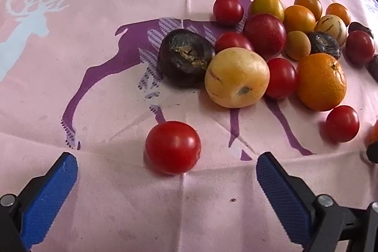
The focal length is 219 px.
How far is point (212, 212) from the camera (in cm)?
11.0
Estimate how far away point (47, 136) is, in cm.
13.1
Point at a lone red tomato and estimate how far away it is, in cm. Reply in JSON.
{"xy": [173, 147], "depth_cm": 10.8}
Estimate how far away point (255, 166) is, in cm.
12.3
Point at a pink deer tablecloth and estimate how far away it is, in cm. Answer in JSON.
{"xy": [27, 80], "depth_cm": 15.5}
